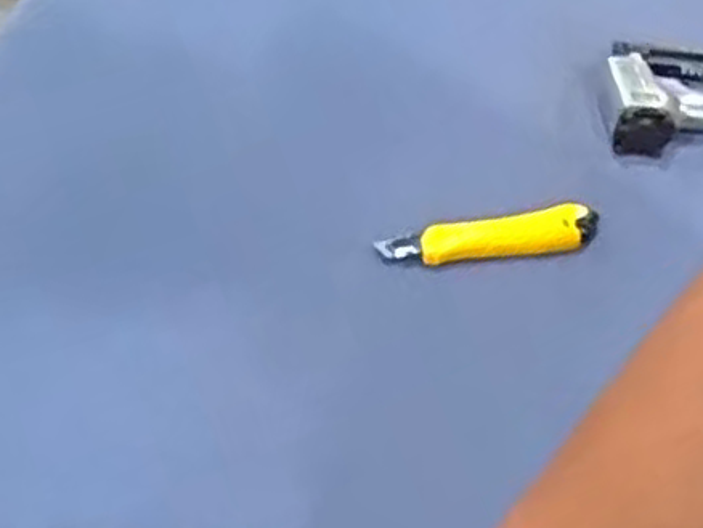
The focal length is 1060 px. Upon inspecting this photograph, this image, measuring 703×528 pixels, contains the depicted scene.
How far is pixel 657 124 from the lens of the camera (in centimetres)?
85.2

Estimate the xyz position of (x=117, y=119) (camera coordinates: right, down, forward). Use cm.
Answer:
(-21.1, -13.2, 97.5)

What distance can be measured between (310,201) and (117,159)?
6.87 inches

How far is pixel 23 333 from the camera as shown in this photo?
0.76 m

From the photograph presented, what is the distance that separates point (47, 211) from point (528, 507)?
576 millimetres

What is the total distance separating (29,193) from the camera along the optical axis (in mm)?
896

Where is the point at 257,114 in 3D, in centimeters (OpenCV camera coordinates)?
(-9.0, -14.5, 102.9)

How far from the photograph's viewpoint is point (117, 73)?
100.6 centimetres

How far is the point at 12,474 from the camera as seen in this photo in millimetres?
667

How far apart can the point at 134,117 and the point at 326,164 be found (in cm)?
18.2

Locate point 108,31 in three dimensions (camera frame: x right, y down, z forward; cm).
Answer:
(-23.5, -22.6, 103.4)

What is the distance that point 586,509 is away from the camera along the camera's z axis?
0.40 m

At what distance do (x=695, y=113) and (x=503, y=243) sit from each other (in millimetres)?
230

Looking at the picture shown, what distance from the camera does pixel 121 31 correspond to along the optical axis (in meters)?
1.03

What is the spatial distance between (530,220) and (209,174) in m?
0.33

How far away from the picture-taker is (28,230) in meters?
0.86

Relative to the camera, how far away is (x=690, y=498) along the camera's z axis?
1.241 feet

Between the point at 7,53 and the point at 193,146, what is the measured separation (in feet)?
0.63
